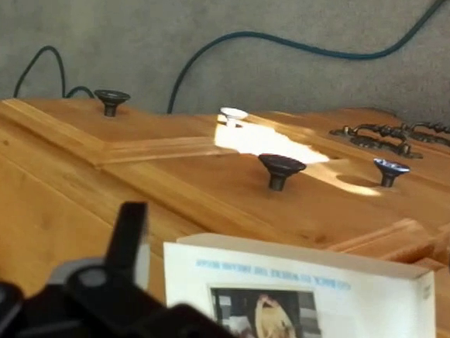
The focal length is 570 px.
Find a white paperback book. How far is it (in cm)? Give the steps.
Position in the image: (292, 296)
Opposite edges: (165, 282), (434, 322)
Apparent size = sqrt((434 - 165)^2 + (322 - 282)^2) = 272 px
Real size: about 10.1 cm
Depth = focal length * real size / apparent size = 570 * 10.1 / 272 = 21.2 cm
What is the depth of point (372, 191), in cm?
45.0
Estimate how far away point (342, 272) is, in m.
0.193
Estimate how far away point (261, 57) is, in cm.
117.7
